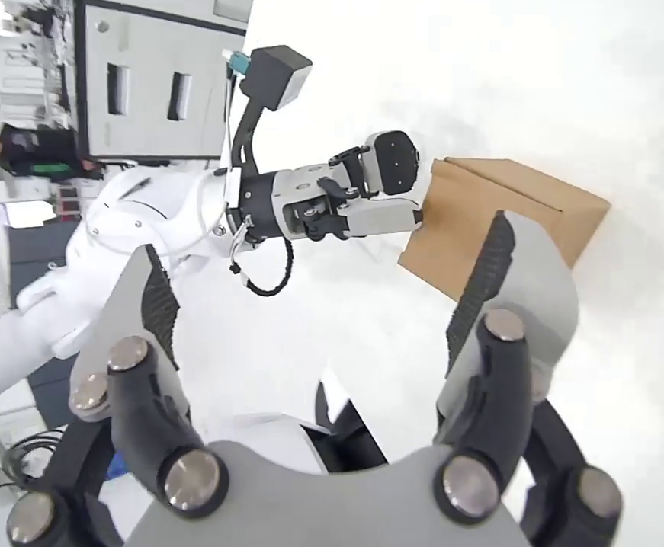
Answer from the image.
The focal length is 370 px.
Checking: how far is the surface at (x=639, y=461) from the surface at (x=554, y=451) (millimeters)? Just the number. 236
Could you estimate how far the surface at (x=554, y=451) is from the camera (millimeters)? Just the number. 83
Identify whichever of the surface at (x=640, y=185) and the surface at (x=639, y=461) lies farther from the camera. surface at (x=639, y=461)
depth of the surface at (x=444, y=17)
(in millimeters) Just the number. 288
